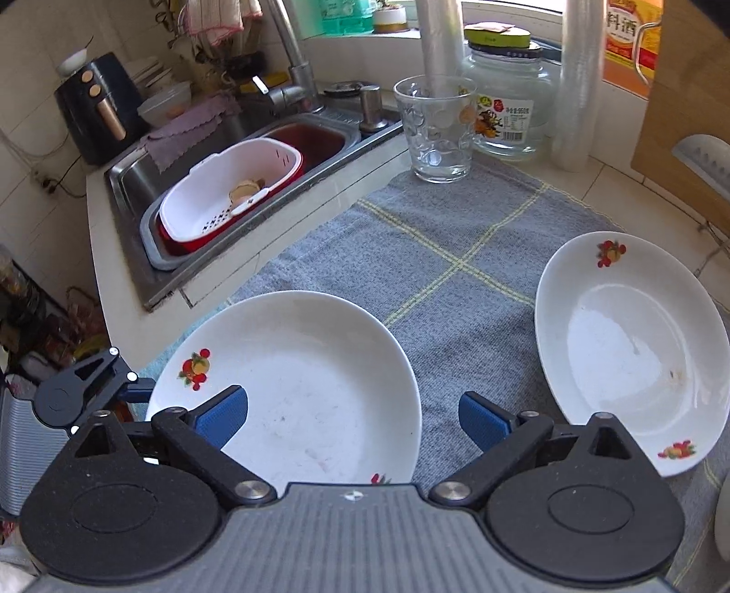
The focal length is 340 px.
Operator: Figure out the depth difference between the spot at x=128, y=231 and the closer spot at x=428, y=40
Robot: 0.106 m
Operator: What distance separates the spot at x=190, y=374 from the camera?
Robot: 0.223 m
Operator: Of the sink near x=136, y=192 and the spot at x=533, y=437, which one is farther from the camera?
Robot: the sink near x=136, y=192
